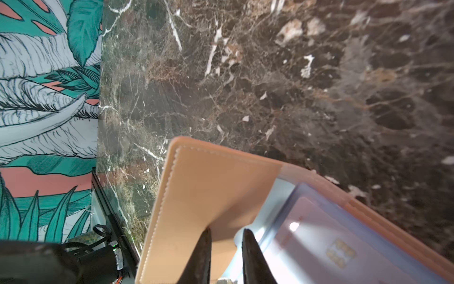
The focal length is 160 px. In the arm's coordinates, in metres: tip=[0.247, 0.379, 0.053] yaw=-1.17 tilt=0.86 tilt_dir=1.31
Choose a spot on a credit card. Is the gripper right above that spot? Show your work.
Credit card: pixel (319, 236)
Going straight down, the gripper lands at: (228, 235)
Offset right in the image ~ 0.043 m
Offset up in the image ~ 0.005 m
Image right, in the arm's axes = (cos(yaw), sin(yaw)) = (cos(-1.17), sin(-1.17)) = (0.390, -0.921)
Image up, in the arm's axes = (-sin(yaw), cos(yaw)) = (0.921, 0.390)
Move = offset right * image right + offset up * image up = 0.043 * (0.390, -0.921) + 0.005 * (0.921, 0.390) = (0.021, -0.038) m
Target = tip + move = (0.247, 0.379) + (0.021, -0.038) = (0.268, 0.341) m
Distance to move = sqrt(0.021**2 + (-0.038)**2) = 0.043 m
Lined up (within 0.02 m)? 0.043 >= 0.02, so no
